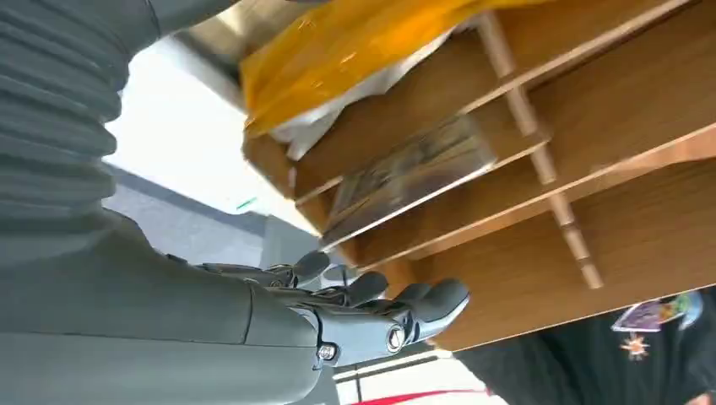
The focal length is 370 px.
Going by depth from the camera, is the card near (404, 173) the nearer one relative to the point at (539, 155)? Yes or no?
yes
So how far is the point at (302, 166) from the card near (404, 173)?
6.4 cm
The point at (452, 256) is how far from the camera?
24.1 cm
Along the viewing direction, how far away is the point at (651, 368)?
64.7 cm
